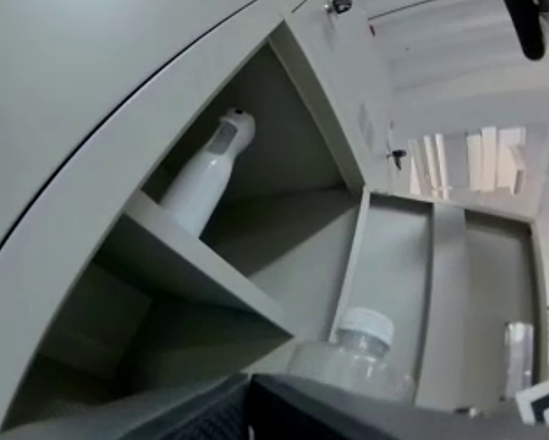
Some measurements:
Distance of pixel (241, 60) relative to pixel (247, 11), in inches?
approximately 2.1 inches
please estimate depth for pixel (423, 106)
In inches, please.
approximately 55.4 inches
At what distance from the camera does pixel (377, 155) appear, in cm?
approximately 44.4 centimetres
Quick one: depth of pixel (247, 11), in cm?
approximately 18.5 centimetres
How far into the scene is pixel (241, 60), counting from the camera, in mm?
approximately 175 millimetres
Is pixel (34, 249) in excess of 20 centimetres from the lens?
no
